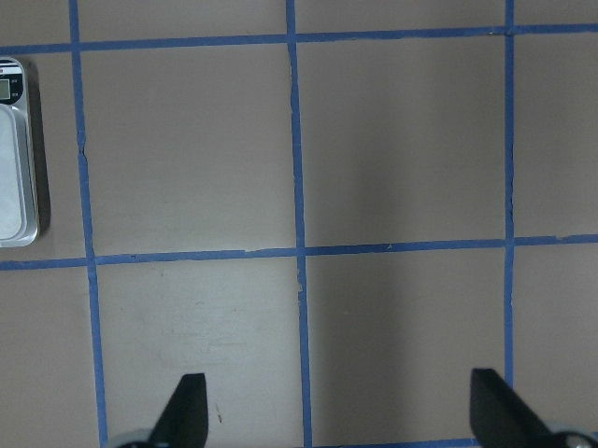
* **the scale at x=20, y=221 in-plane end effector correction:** left by 32 centimeters, up by 3 centimeters
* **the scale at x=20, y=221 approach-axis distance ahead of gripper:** 31 centimeters
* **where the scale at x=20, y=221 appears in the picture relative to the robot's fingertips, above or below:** above
